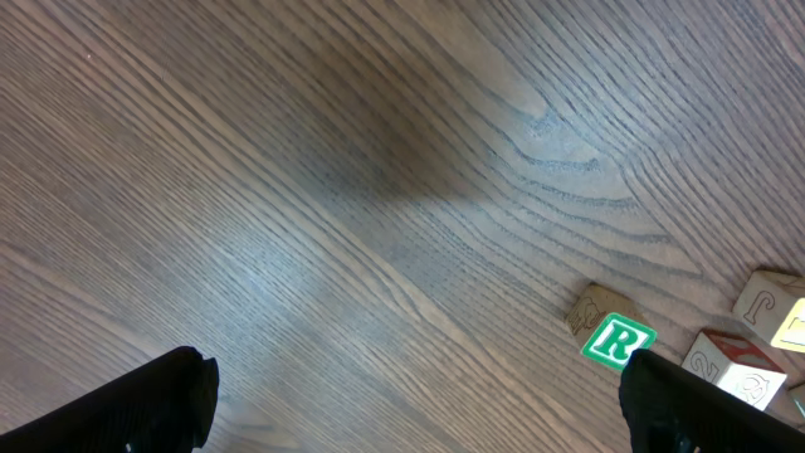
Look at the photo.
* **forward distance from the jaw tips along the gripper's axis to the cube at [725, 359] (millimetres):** 97
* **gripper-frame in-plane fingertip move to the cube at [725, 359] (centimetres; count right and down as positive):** [+17.7, +9.1]
